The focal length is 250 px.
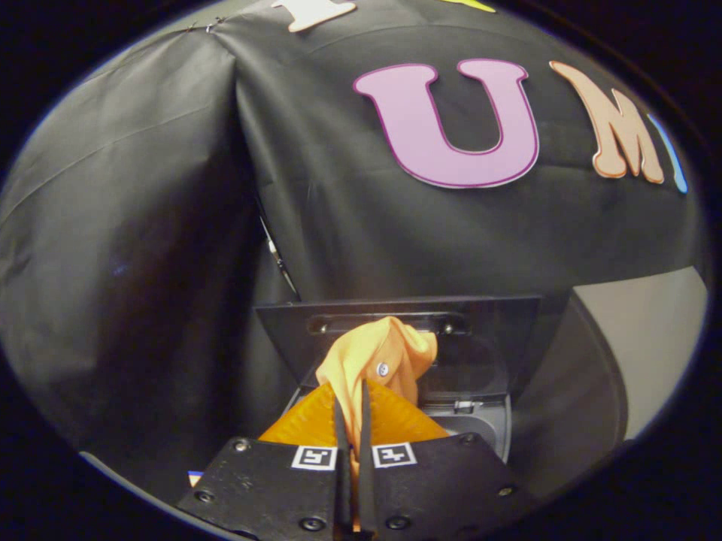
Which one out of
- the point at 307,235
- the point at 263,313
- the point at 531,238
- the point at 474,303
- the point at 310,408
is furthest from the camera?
the point at 307,235

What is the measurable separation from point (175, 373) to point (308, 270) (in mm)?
359

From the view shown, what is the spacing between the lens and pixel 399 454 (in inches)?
2.27

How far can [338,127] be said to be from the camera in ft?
1.289

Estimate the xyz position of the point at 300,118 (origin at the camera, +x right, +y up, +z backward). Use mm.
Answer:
(-116, 345, -385)

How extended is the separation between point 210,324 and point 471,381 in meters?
0.439

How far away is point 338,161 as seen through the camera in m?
0.431

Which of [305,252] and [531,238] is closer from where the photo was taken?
[531,238]

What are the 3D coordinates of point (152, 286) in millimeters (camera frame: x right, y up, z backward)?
(-304, -23, -263)

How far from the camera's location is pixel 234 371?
407 mm

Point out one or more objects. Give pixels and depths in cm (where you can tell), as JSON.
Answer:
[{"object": "washing machine", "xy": [481, 424], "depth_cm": 26.9}, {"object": "orange garment", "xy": [380, 357]}]

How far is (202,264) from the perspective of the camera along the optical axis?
0.353 metres

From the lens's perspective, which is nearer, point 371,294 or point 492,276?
point 492,276

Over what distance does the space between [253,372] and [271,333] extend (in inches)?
8.29

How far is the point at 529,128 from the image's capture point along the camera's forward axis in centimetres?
26.5

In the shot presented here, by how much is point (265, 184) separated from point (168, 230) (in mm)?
210

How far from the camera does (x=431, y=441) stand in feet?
0.207

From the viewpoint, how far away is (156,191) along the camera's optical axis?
0.248 metres
